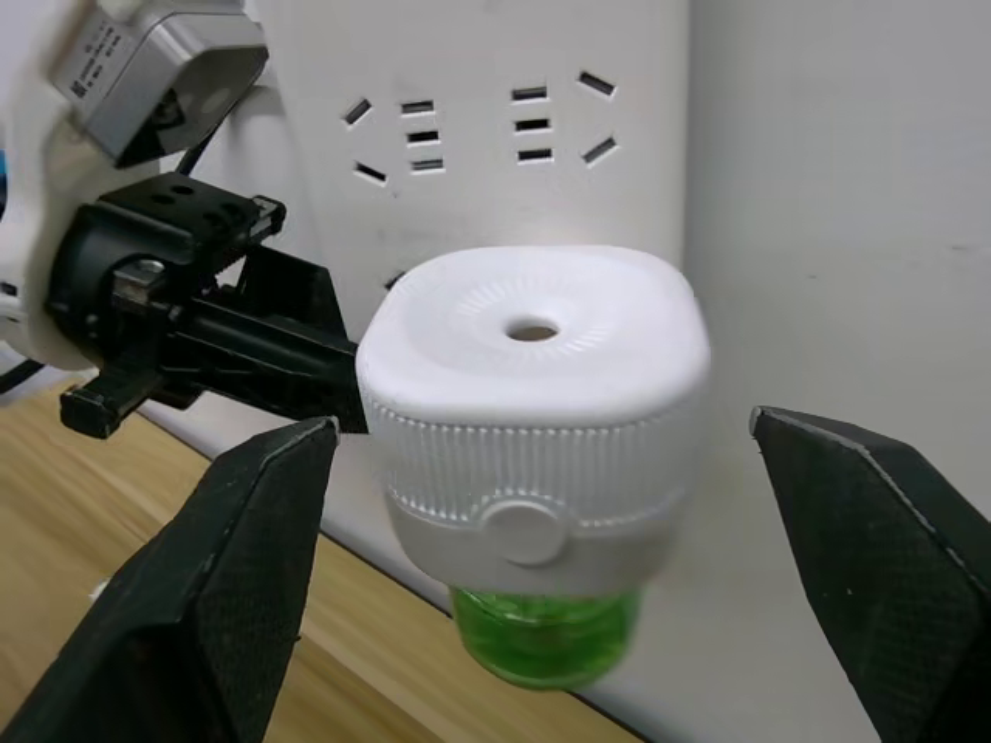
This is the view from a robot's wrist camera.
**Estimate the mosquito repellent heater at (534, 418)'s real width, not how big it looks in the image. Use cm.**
That'd be about 4.9 centimeters.

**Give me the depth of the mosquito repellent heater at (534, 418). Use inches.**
It's about 3.2 inches away.

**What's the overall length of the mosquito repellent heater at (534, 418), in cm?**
Roughly 9.7 centimeters.

